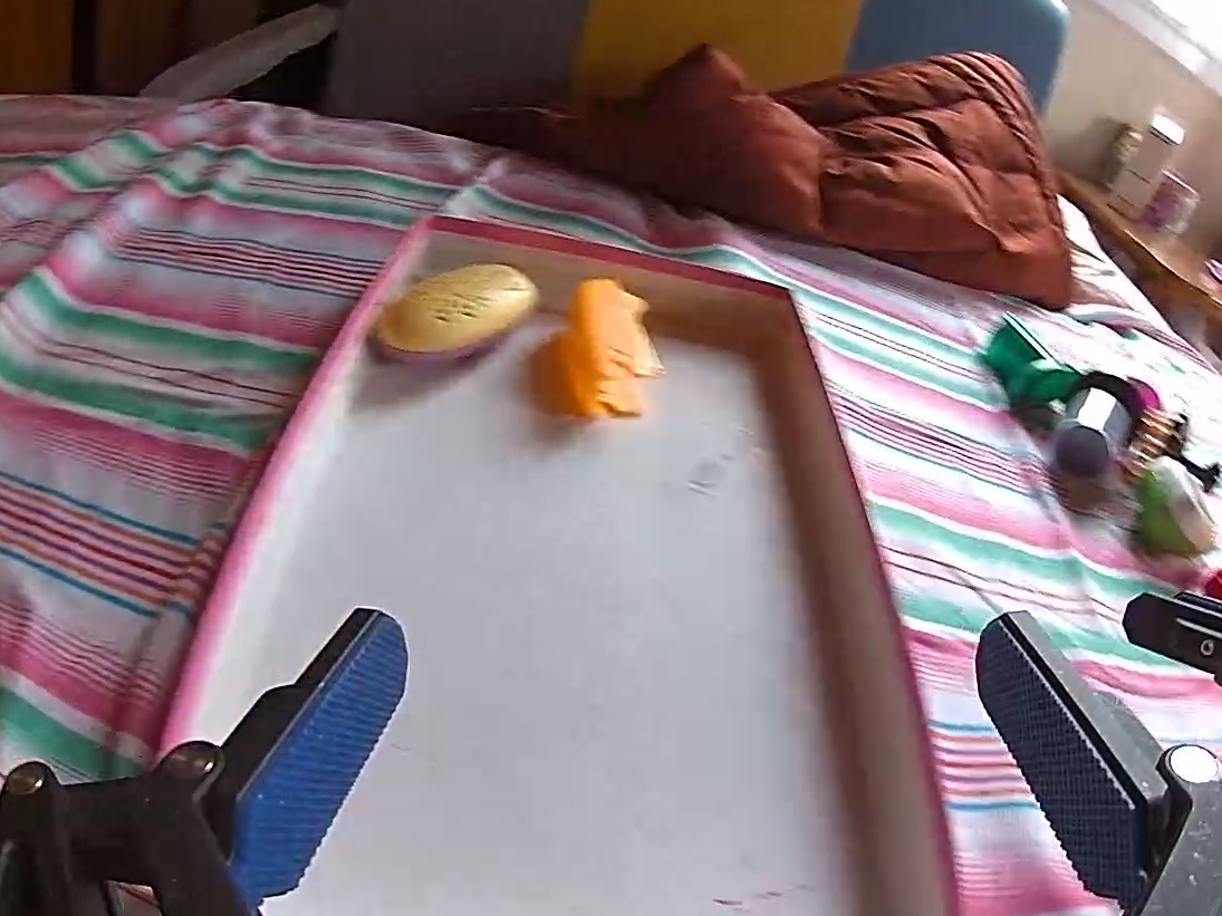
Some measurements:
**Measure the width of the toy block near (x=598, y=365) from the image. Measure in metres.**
~0.038 m

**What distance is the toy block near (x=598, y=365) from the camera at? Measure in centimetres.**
~25.9 cm

